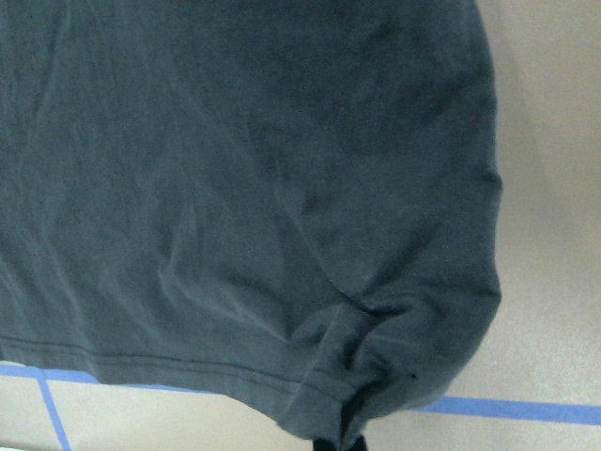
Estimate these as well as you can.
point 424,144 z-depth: 18 centimeters.
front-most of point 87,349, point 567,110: Point 567,110.
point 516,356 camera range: 20 centimeters.
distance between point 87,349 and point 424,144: 25 centimeters.
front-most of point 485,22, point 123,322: Point 485,22.
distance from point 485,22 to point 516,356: 15 centimeters.
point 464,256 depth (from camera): 18 centimeters.
